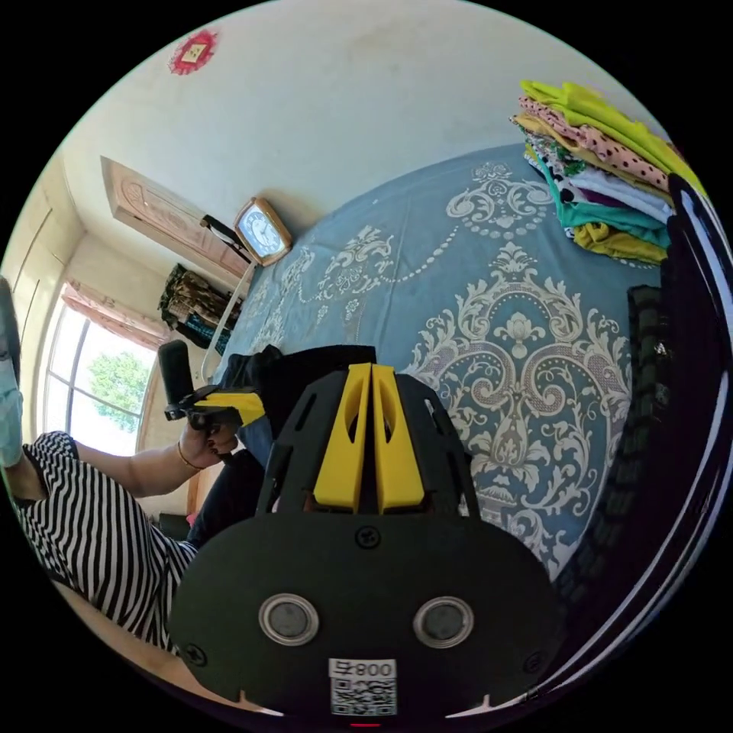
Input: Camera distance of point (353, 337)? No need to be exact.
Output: About 41 cm.
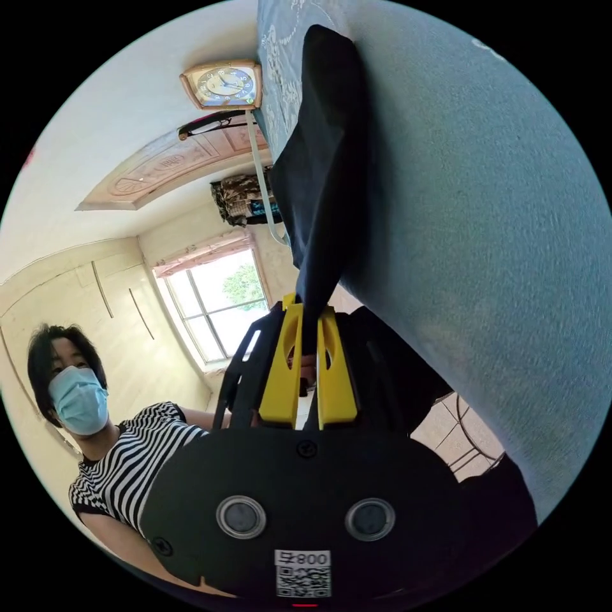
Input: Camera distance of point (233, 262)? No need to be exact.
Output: About 282 cm.
